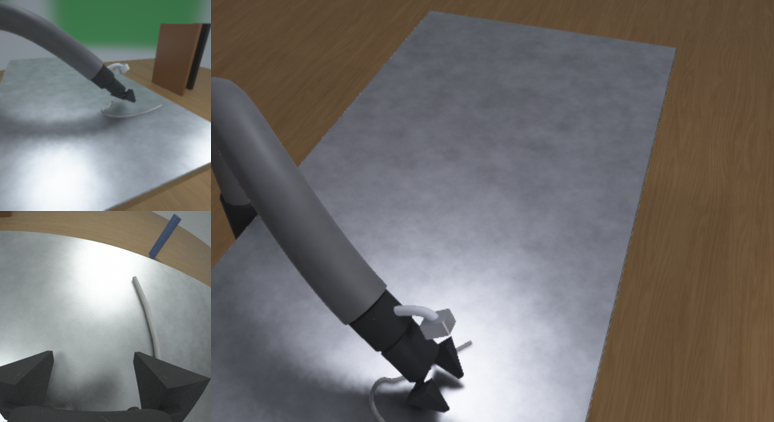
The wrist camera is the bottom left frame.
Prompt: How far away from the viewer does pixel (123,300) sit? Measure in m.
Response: 0.169 meters

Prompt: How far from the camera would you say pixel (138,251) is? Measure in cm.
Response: 179.9 centimeters

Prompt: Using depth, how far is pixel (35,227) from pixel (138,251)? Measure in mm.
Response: 1478 millimeters

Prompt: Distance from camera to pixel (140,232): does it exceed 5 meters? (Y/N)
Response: N

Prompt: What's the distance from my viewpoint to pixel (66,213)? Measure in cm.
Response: 182.7 centimeters

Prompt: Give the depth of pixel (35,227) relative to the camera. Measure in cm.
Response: 146.9 centimeters

